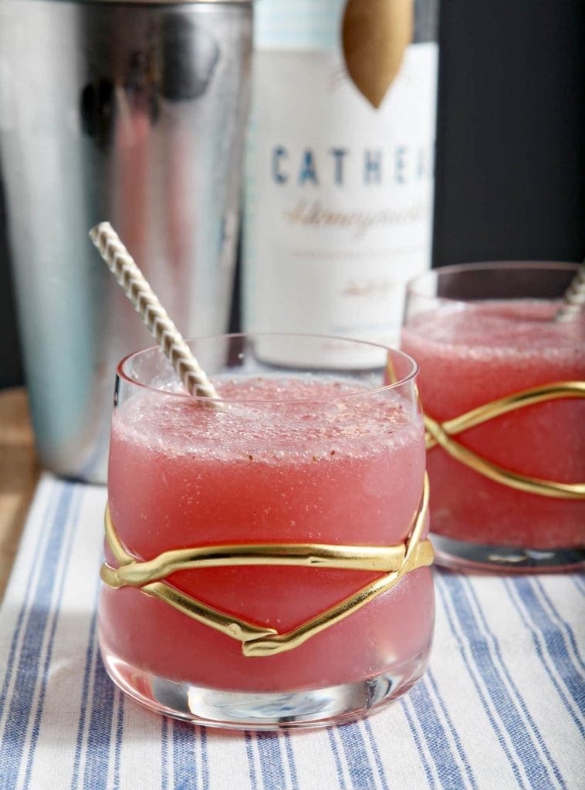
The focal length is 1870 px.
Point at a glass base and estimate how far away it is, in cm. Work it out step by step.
Pixel: (263, 703)
Opposite edges: (116, 684), (405, 691)
Size in the image = sqrt((405 - 116)^2 + (691 - 684)^2) = 289 px
Actual size: about 7.7 cm
Depth = focal length * actual size / size in the image = 1870 * 7.7 / 289 = 49.8 cm
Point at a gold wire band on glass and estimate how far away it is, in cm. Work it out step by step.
Pixel: (271, 555)
Opposite edges: (109, 586), (430, 562)
Size in the image = sqrt((430 - 109)^2 + (586 - 562)^2) = 322 px
Actual size: about 8.4 cm
Depth = focal length * actual size / size in the image = 1870 * 8.4 / 322 = 48.8 cm
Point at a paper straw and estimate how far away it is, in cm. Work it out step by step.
Pixel: (151, 310)
Opposite edges: (96, 225), (216, 405)
Size in the image = sqrt((216 - 96)^2 + (405 - 225)^2) = 216 px
Actual size: about 5.9 cm
Depth = focal length * actual size / size in the image = 1870 * 5.9 / 216 = 51.1 cm
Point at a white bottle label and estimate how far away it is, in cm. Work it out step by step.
Pixel: (336, 197)
Opposite edges: (320, 360), (339, 55)
Size in the image = sqrt((339 - 320)^2 + (360 - 55)^2) = 306 px
Actual size: about 11.8 cm
Depth = focal length * actual size / size in the image = 1870 * 11.8 / 306 = 72.1 cm
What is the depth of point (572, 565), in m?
0.604
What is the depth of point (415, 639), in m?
0.514
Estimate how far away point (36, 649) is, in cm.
54.5
